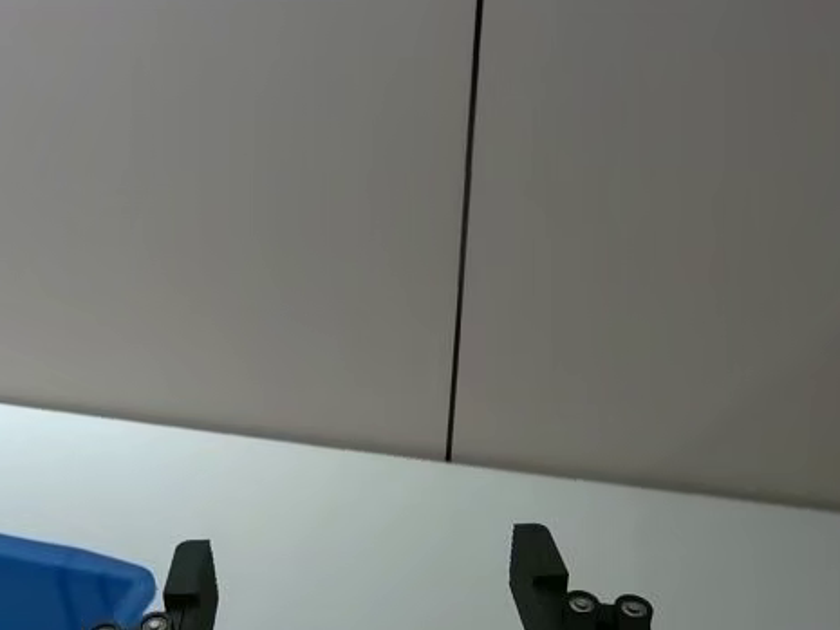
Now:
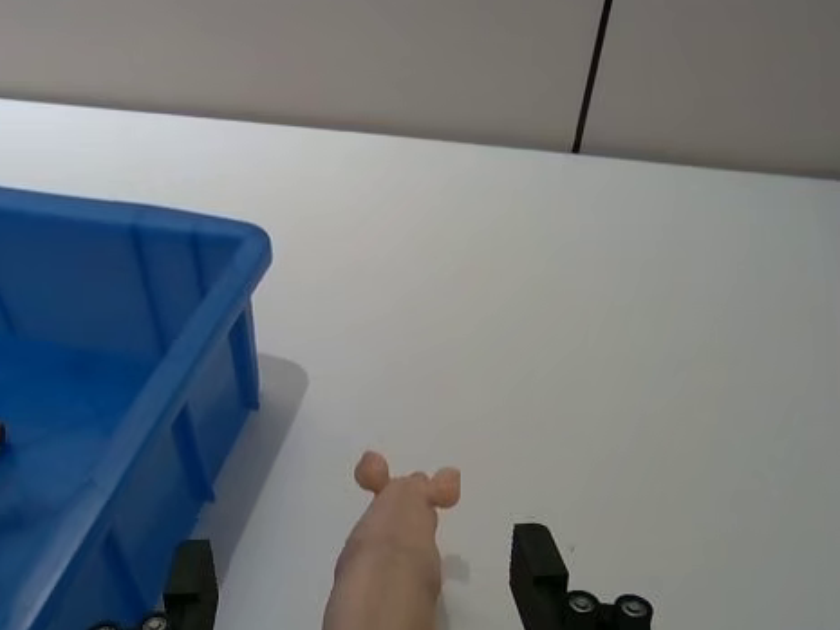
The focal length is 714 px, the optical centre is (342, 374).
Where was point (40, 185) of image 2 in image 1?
[15, 487]
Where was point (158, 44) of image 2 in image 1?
[122, 370]
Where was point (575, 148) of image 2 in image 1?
[447, 455]
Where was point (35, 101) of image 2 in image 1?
[24, 405]
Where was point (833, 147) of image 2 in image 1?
[643, 464]
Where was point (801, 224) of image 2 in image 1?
[612, 533]
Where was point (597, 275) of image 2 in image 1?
[440, 581]
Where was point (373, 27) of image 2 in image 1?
[284, 367]
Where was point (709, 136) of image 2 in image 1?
[548, 452]
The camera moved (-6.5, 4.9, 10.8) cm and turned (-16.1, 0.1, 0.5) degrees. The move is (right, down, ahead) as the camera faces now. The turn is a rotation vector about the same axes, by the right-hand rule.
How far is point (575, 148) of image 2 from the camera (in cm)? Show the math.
Same point in image 1: (447, 455)
Lens distortion: small
Corrected for the turn = (447, 455) rotated by (16.1, -0.1, -0.5) degrees = (446, 252)
Disparity in x = 446 - 575 = -129 px
Pixels from centre = 446 - 342 = 104 px
Depth = (focal length · move right - pixels from centre · move ahead) / disparity = (714 · (-6.5) - 104 · 10.8) / (-129) = (-4641 - 1123.2) / (-129) = -5764.2 / (-129) = 44.7 cm
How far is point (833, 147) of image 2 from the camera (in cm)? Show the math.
Same point in image 1: (643, 464)
Lens distortion: small
Corrected for the turn = (643, 464) rotated by (16.1, -0.1, -0.5) degrees = (643, 259)
Disparity in x = 643 - 833 = -190 px
Pixels from centre = 643 - 342 = 301 px
Depth = (focal length · move right - pixels from centre · move ahead) / disparity = (714 · (-6.5) - 301 · 10.8) / (-190) = (-4641 - 3250.8) / (-190) = -7891.8 / (-190) = 41.5 cm
